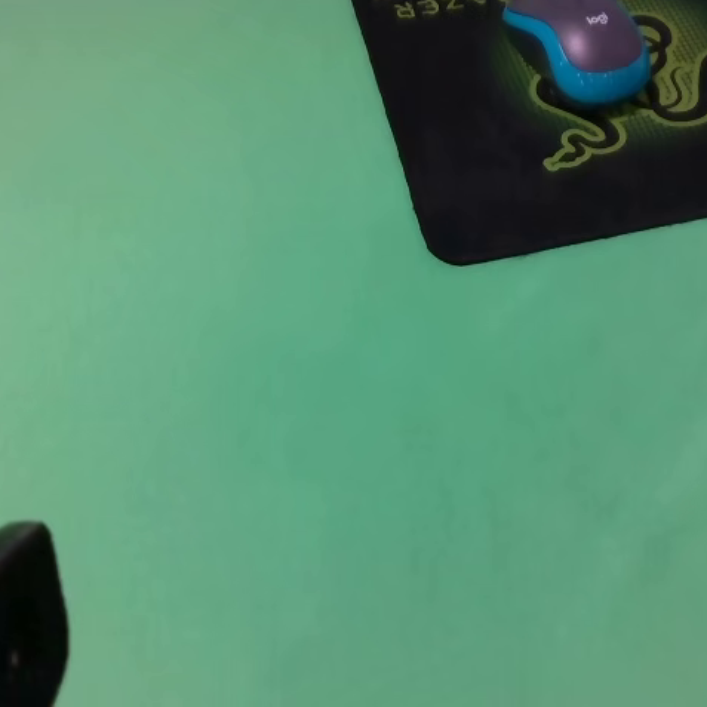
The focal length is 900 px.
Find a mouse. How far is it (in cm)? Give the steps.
Pixel: (580, 40)
Edge pixels: (520, 51), (648, 51)
Size in the image = 648 - 520 = 128 px
True size ~ 7.1 cm
Depth = focal length * true size / size in the image = 900 * 7.1 / 128 = 49.9 cm
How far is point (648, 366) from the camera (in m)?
0.415
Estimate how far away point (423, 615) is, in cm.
35.0
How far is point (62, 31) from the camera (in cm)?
54.7
